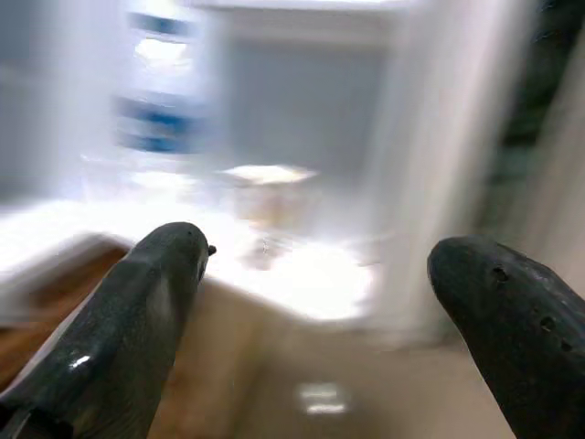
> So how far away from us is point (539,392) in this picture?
Point (539,392) sits about 2.6 inches away.
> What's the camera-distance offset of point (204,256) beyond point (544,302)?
Approximately 1.5 inches.
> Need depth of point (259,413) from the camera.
Looks like 30.5 inches.
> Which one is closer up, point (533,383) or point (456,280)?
Point (533,383) is closer.
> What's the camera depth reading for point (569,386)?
It's roughly 2.4 inches from the lens.
